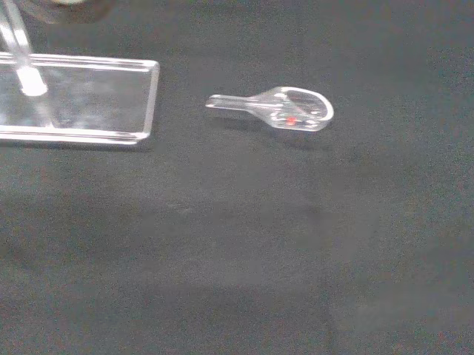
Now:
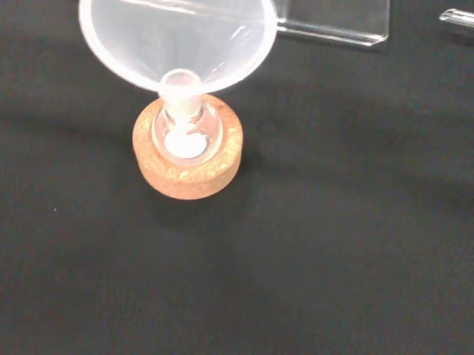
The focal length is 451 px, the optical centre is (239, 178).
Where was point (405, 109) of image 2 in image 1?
[166, 210]
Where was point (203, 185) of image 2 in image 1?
out of view
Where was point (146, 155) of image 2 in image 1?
out of view
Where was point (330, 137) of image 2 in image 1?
[72, 259]
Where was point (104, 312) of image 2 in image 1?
out of view
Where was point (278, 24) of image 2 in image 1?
[28, 133]
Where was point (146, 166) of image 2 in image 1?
out of view
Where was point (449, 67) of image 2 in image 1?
[218, 156]
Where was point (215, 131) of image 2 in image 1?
out of view
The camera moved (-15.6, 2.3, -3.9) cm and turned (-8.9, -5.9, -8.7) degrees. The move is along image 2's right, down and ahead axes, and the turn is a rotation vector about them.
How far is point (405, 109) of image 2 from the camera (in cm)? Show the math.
In image 1: (166, 210)
Lens distortion: small
Without the rotation = (166, 210) rotated by (8.9, 5.9, 8.7) degrees = (214, 132)
Disparity in x = 214 - 405 = -191 px
Pixels from centre = 214 - 239 = -25 px
Depth = (focal length * move right - pixels from centre * move ahead) / disparity = (451 * (-15.6) - (-25) * (-3.9)) / (-191) = (-7035.6 - 97.5) / (-191) = -7133.1 / (-191) = 37.3 cm
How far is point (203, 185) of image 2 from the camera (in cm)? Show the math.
In image 1: out of view, so can't triangulate
Depth: about 31.0 cm
